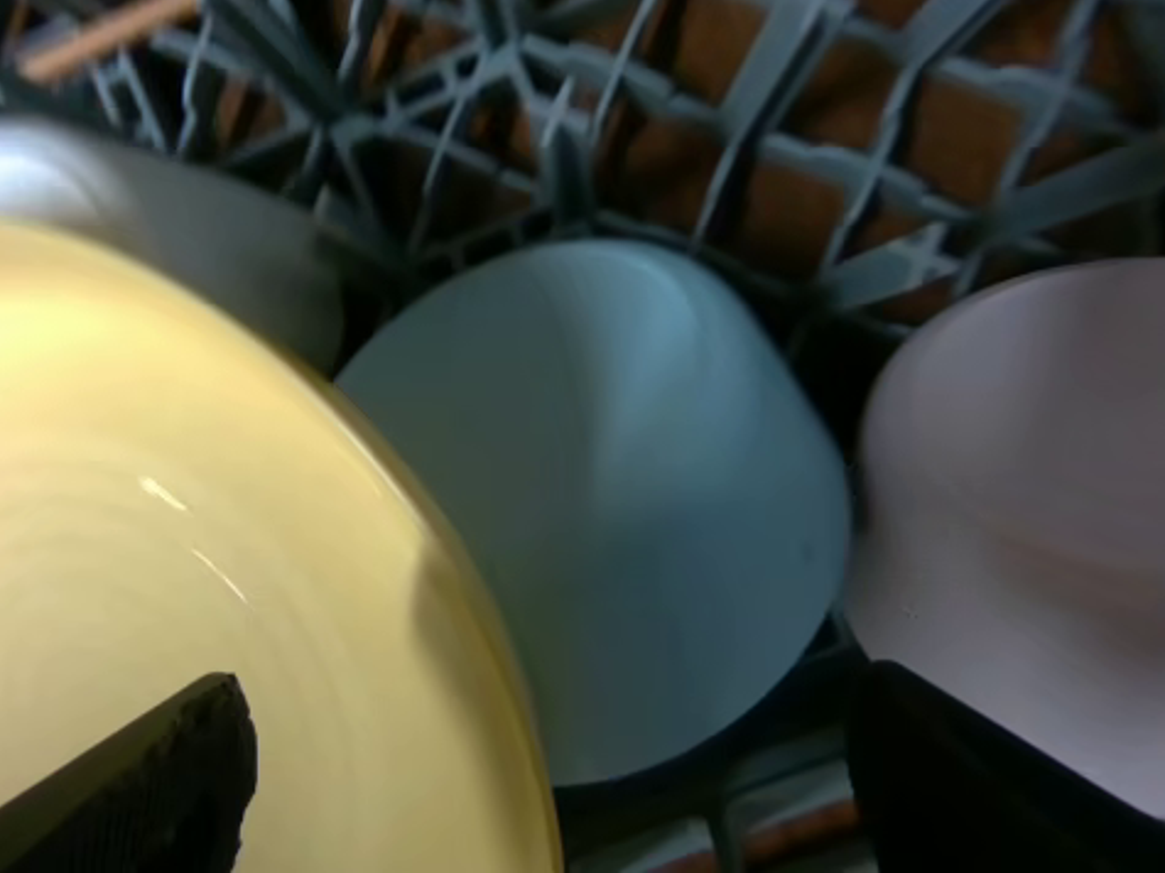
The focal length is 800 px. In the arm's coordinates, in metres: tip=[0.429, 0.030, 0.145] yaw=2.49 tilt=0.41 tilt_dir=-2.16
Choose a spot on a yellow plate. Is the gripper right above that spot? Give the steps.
Yellow plate: pixel (79, 513)
Spot straight below the gripper: (538, 596)
Gap right in the picture ~ -0.083 m
Gap up in the picture ~ 0.016 m
Picture right, in the arm's axes = (cos(yaw), sin(yaw)) = (cos(2.49), sin(2.49)) = (-0.795, 0.606)
Picture up, in the arm's axes = (-sin(yaw), cos(yaw)) = (-0.606, -0.795)
Move = gap right * picture right + gap up * picture up = -0.083 * (-0.795, 0.606) + 0.016 * (-0.606, -0.795) = (0.056, -0.063) m
New position = tip + move = (0.429, 0.030) + (0.056, -0.063) = (0.485, -0.033) m
Length of the move = sqrt(0.056**2 + (-0.063)**2) = 0.084 m
Lined up (within 0.02 m)? 0.084 >= 0.02, so no
